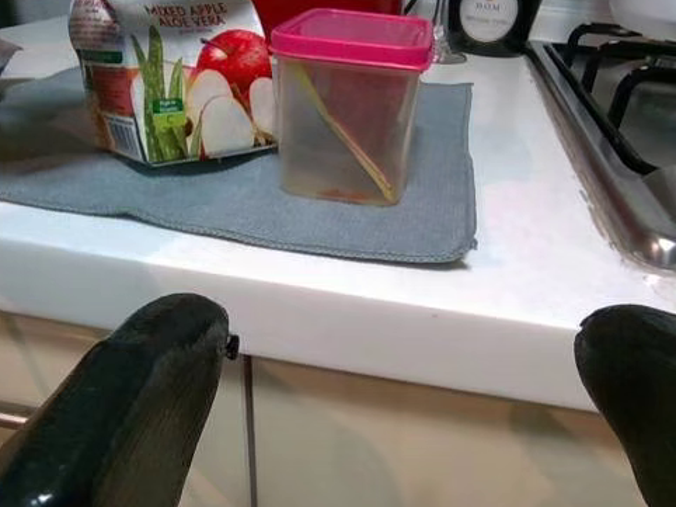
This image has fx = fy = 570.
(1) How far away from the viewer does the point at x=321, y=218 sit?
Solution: 23.1 cm
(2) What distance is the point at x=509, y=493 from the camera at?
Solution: 24.3 cm
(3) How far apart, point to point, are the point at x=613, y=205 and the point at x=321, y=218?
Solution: 12.8 cm
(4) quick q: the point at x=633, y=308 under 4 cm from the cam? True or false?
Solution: False
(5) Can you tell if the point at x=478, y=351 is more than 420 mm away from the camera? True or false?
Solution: False
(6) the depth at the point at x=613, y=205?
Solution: 24.2 cm
